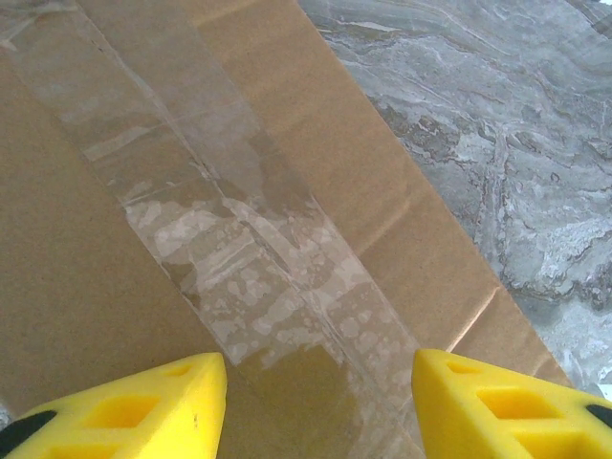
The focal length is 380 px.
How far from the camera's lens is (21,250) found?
0.08 metres

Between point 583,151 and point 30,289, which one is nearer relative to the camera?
point 30,289

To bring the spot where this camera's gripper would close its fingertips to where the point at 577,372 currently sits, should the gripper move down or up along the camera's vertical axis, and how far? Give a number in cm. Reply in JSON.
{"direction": "down", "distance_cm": 10.9}

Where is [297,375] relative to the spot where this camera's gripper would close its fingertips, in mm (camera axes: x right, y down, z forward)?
(-5, 2, 2)

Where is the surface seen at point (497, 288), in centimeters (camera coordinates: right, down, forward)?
(7.0, 2.2, 13.9)

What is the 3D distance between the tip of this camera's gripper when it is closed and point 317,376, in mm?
5

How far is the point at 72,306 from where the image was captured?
0.08 metres

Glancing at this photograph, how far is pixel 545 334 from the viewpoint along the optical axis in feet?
1.21

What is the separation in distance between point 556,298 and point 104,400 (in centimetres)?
43.1

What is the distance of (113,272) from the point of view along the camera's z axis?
0.08 metres

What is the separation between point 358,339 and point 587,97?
54.8cm

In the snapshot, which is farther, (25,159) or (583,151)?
(583,151)

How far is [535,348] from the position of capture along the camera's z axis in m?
0.14

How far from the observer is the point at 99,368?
79mm

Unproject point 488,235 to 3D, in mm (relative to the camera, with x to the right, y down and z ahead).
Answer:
(173, 5, 365)

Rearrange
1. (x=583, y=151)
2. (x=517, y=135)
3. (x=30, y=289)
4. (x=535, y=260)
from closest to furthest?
(x=30, y=289) → (x=535, y=260) → (x=517, y=135) → (x=583, y=151)

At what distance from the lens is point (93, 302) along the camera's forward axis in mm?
82

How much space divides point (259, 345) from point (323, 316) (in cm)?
1.8

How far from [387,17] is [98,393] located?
1.334 feet

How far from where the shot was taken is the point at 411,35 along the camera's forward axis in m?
0.38

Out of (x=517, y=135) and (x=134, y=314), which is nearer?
(x=134, y=314)

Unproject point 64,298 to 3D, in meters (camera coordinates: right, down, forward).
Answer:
(-0.053, 0.015, 0.080)

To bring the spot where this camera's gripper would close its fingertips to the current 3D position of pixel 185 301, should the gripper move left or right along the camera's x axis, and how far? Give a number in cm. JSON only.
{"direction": "left", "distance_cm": 3.1}

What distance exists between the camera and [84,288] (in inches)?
3.22

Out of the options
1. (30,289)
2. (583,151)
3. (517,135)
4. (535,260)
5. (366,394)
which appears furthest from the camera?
(583,151)

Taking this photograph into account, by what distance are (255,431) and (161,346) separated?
30 mm

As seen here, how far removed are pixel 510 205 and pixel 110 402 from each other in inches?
15.86
